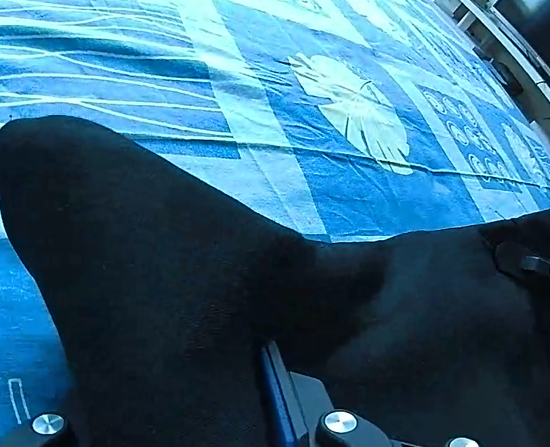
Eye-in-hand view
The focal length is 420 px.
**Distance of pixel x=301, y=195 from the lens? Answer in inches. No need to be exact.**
9

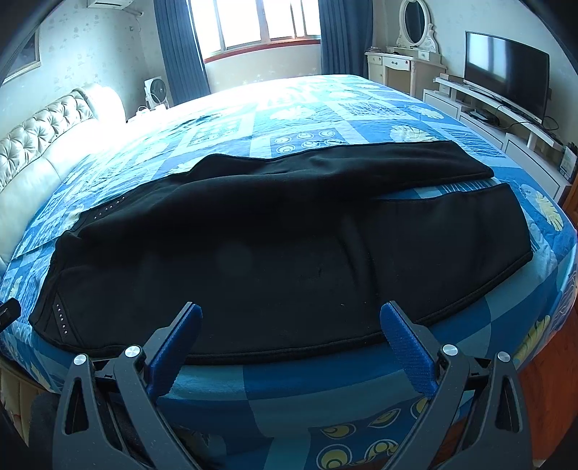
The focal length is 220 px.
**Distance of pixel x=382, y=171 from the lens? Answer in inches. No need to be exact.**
10

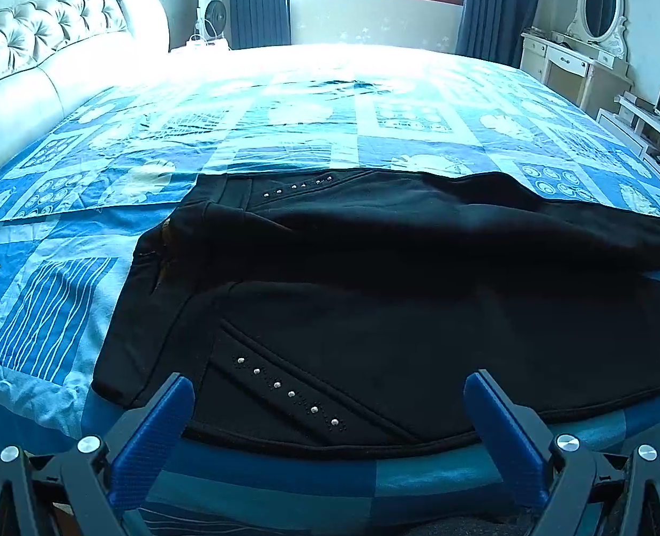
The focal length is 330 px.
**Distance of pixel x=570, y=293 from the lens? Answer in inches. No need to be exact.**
10

